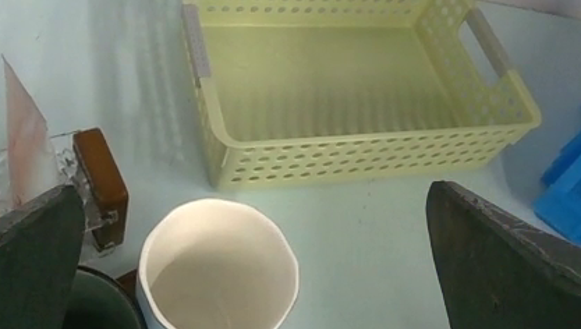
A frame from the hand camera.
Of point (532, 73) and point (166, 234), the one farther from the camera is point (532, 73).
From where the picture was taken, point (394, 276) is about 504 millimetres away.
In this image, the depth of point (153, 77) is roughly 545 millimetres.
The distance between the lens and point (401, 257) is 516 millimetres.
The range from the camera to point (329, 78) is 602 millimetres.
